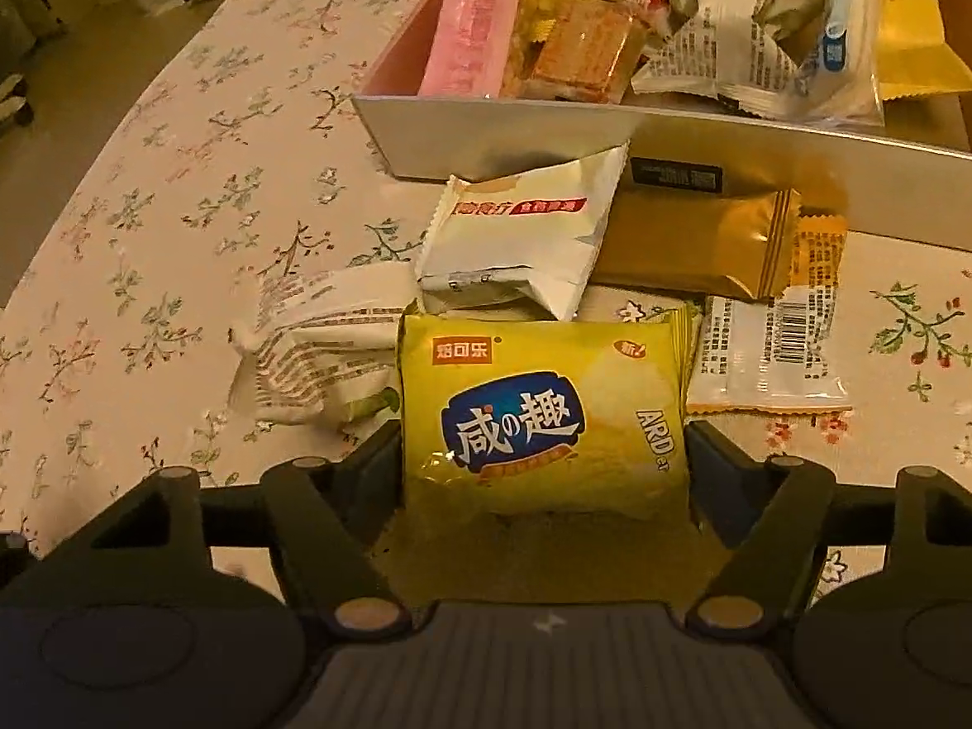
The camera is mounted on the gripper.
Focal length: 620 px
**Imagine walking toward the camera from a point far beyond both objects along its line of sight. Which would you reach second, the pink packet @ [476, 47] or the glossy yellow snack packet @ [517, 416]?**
the glossy yellow snack packet

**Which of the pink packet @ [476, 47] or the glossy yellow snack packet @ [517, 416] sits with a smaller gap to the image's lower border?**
the glossy yellow snack packet

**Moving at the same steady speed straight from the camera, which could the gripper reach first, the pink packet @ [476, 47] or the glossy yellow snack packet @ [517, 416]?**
the glossy yellow snack packet

